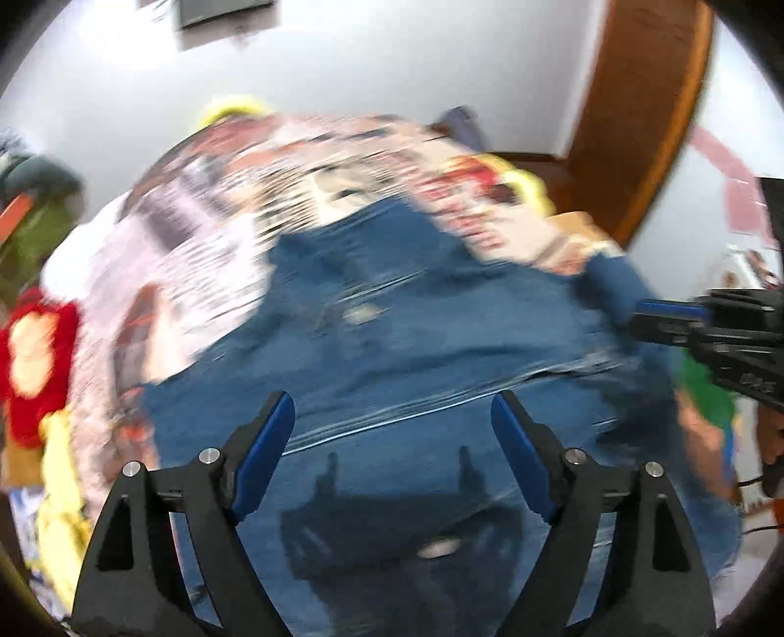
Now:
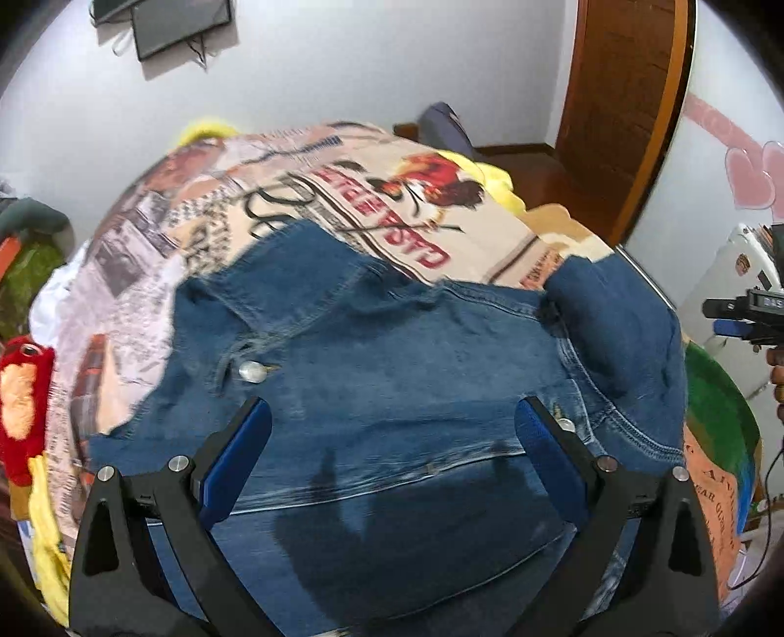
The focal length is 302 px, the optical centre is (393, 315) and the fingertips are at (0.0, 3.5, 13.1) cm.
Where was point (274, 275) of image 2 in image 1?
[381, 233]
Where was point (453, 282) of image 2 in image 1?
[511, 260]
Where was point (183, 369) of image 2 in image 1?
[283, 310]
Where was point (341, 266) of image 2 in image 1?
[437, 234]
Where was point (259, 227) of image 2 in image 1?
[336, 198]
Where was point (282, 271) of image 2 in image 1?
[389, 231]
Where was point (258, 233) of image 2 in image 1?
[338, 203]
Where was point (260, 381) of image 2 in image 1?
[366, 323]
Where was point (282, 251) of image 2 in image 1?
[388, 216]
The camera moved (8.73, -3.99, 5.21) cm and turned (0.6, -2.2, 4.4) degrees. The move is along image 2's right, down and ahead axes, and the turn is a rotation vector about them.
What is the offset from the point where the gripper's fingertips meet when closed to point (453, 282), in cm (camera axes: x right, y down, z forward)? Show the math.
In image 1: (511, 260)
Lens distortion: too large to triangulate
Depth by eye ≈ 26.0 cm
Right of the camera = (x − centre x) × depth ÷ focal length = (453 − 393) × 26.0 ÷ 302 = 5.2 cm
Down from the camera = (y − centre y) × depth ÷ focal length = (282 − 315) × 26.0 ÷ 302 = -2.8 cm
Offset = (right, down, depth) − fingertips = (5.2, -2.8, 26.0) − (0.0, 3.5, 13.1) = (5.2, -6.3, 12.9) cm
Between the fingers? no
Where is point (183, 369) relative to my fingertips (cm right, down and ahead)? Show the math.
In image 1: (283, 310)
Lens distortion: too large to triangulate
Depth by eye ≈ 21.3 cm
Right of the camera ≈ -18.3 cm
Down from the camera ≈ 4.7 cm
Offset = (right, down, depth) − fingertips = (-18.3, 4.7, 21.3) − (0.0, 3.5, 13.1) = (-18.3, 1.2, 8.2) cm
Between the fingers? no
